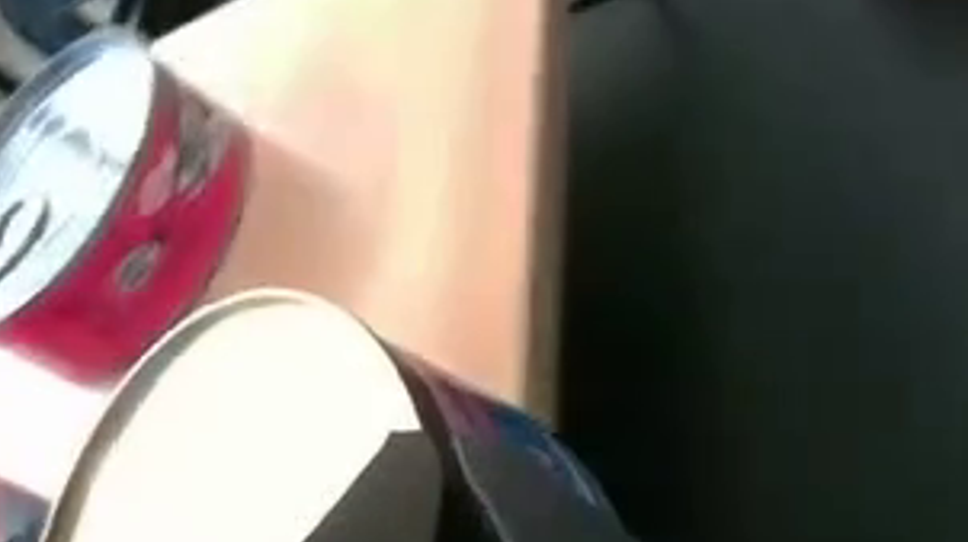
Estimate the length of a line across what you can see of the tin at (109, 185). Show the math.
Physical size ≈ 7.2 cm
Edges: (17, 347), (171, 77)
Size in pixels = √((171 - 17)² + (347 - 77)²) = 311 px
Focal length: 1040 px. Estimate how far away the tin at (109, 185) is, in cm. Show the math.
Distance = focal length × physical size / size in pixels = 1040 × 7.2 / 311 = 24.1 cm
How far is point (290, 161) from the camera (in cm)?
25.0
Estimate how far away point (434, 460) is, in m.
0.095
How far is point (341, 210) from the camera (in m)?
0.230
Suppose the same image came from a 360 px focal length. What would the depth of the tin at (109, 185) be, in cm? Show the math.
Distance = focal length × physical size / size in pixels = 360 × 7.2 / 311 = 8.3 cm
